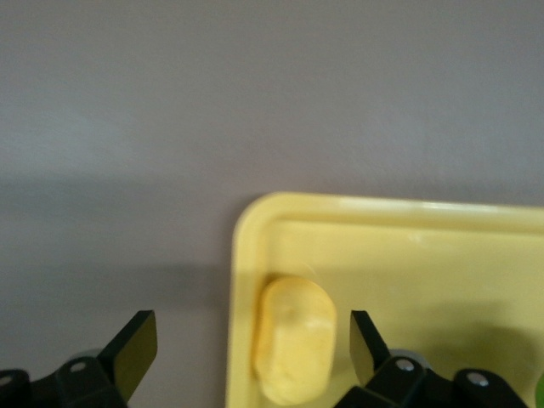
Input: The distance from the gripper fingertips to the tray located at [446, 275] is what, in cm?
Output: 19
